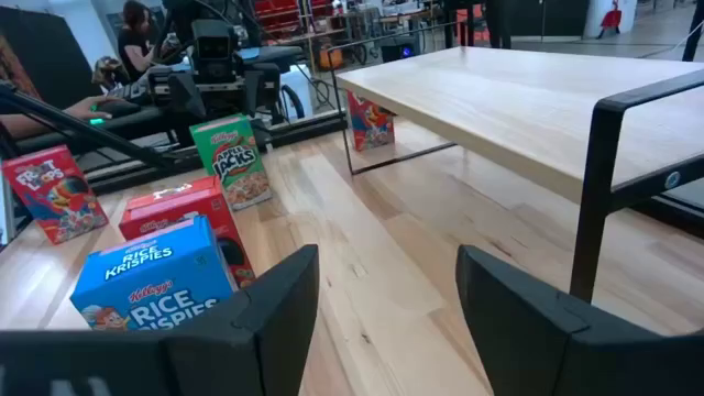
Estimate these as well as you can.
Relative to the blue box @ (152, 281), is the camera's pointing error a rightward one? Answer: Yes
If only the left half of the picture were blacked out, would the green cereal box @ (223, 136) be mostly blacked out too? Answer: Yes
